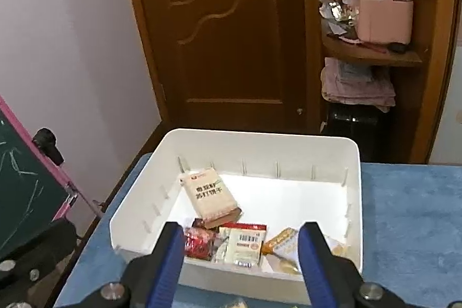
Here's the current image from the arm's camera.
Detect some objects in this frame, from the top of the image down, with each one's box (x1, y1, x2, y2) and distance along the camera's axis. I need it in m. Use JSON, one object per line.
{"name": "white plastic bin", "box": [110, 129, 362, 303], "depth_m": 0.535}
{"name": "beige cracker package", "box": [181, 168, 241, 229], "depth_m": 0.494}
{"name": "red snack packet", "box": [184, 226, 216, 260], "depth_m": 0.414}

